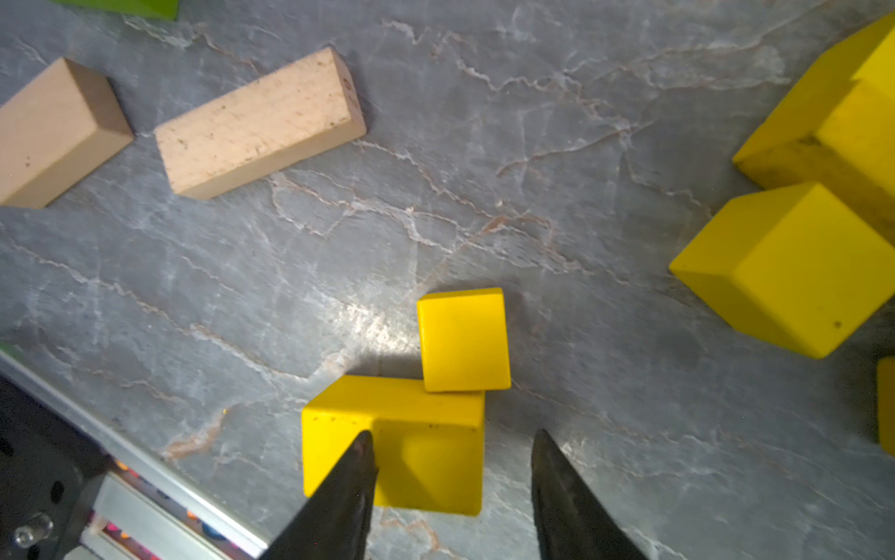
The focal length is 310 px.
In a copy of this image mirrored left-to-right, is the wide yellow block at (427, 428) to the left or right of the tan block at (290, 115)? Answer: left
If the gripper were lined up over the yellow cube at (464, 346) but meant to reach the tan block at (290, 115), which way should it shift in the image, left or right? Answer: left
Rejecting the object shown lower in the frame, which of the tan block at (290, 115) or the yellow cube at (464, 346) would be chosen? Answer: the tan block
